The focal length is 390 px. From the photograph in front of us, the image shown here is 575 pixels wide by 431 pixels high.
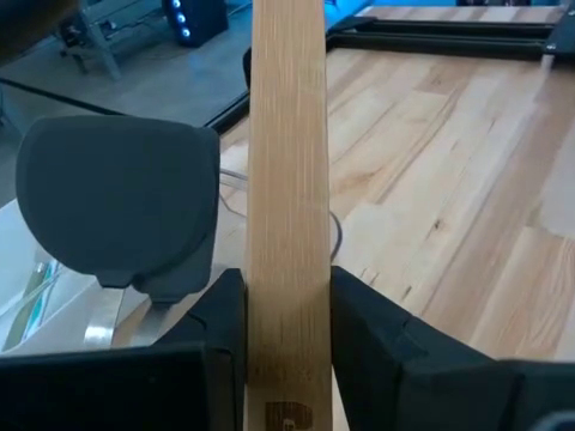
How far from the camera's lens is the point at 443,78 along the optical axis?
1.716ft

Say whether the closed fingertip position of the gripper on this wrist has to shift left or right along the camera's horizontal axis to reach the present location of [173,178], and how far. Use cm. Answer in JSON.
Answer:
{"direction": "left", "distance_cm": 7.6}

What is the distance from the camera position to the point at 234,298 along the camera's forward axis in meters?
0.083

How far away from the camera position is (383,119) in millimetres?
477

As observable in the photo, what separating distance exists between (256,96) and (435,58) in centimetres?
55.0

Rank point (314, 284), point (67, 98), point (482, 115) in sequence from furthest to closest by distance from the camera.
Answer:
point (67, 98)
point (482, 115)
point (314, 284)

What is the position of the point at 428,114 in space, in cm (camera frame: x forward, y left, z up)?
(46.6, -16.3, 11.8)

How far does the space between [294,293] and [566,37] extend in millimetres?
569

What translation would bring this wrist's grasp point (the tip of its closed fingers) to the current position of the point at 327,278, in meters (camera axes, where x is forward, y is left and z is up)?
(-0.016, -0.007, 0.005)

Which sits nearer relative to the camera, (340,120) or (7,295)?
(7,295)

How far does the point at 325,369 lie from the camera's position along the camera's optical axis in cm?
8.6

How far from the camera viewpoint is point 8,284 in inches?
13.43

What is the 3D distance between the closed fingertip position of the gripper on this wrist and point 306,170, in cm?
3.4

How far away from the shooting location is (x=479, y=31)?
577 millimetres

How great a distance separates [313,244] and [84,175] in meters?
0.202

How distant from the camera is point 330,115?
0.504m

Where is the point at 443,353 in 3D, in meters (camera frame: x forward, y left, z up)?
(0.062, -0.024, -0.022)

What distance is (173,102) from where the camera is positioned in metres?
2.634

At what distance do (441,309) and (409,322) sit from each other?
0.757ft

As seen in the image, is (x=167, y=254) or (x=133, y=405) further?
(x=167, y=254)

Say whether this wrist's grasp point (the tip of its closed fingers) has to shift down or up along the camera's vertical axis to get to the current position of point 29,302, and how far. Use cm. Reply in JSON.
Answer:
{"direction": "down", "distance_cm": 4.8}

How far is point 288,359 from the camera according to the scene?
8.6 cm

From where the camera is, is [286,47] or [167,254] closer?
[286,47]

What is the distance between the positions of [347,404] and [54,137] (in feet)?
0.788

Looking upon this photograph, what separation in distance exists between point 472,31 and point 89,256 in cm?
59.9

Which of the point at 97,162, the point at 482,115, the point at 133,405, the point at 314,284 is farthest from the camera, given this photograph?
the point at 482,115

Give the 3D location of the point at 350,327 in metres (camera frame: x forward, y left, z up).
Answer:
(0.078, -0.012, -0.022)
